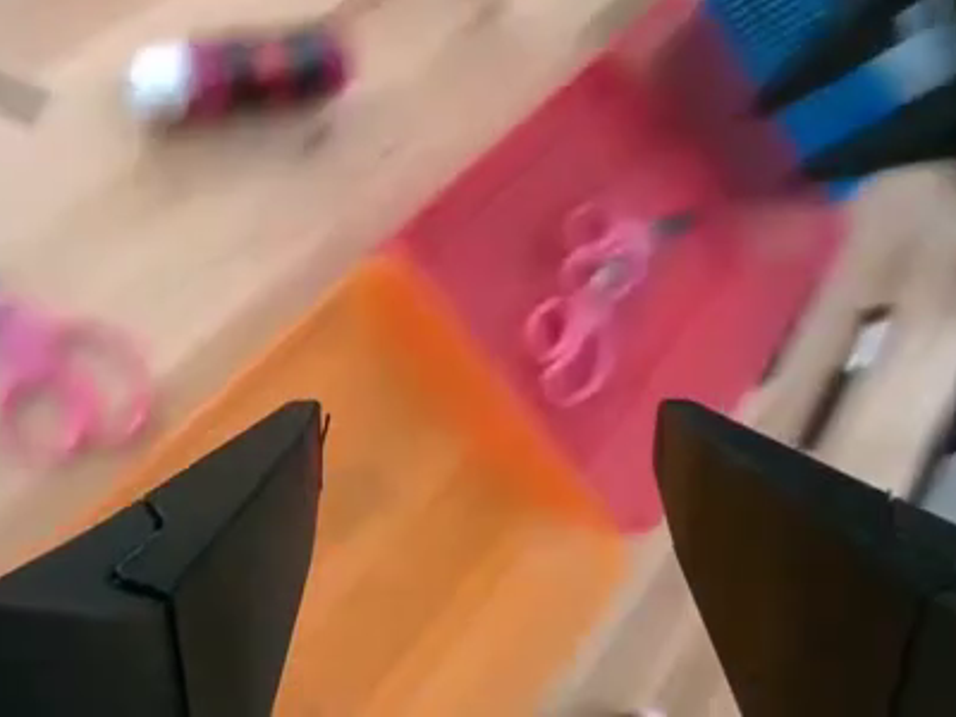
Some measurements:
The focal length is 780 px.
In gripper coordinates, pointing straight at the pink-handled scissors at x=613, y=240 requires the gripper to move down.
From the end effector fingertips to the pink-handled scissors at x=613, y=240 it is 0.37 m.
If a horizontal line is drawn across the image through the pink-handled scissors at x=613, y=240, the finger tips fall below it.
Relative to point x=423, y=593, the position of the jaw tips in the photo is higher.
